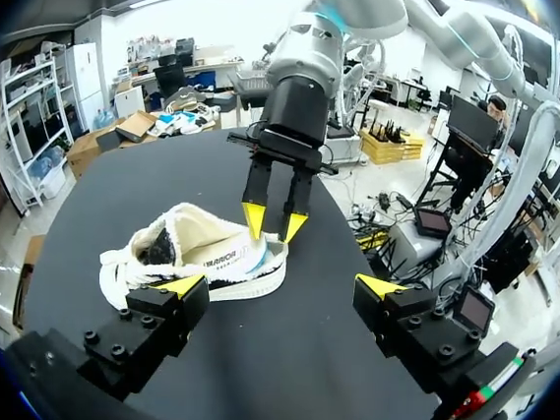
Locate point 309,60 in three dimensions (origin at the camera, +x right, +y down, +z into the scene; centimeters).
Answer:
(3.4, -17.3, 19.4)

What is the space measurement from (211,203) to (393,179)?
196.4 centimetres

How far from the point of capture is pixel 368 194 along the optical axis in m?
1.64

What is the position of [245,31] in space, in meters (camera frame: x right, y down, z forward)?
(-0.743, -3.734, 3.130)

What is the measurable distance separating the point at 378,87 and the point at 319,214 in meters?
2.30

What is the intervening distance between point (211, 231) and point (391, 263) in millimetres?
1027

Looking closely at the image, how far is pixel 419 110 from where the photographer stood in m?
4.75

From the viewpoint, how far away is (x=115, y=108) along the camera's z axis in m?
2.58

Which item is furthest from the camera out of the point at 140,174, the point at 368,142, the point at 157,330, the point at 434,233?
the point at 368,142

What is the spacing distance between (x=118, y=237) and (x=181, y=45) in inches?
177.23

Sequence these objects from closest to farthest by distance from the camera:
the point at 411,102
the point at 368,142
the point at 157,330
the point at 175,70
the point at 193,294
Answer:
the point at 157,330
the point at 193,294
the point at 368,142
the point at 175,70
the point at 411,102

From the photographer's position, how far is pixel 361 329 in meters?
0.21

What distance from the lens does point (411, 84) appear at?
4258 millimetres

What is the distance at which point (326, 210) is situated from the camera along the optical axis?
0.36m

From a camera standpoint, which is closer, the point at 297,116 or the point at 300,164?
the point at 297,116

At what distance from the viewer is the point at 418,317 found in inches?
2.31

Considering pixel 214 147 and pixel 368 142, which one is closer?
pixel 214 147

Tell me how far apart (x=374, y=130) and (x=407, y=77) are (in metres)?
4.60

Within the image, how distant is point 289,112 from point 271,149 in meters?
0.04

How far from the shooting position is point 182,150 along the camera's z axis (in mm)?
508

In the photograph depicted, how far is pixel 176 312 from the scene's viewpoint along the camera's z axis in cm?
7.4

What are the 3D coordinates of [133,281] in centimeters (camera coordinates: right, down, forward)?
(-15.9, 7.9, 17.5)

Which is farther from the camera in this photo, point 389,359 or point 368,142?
point 368,142
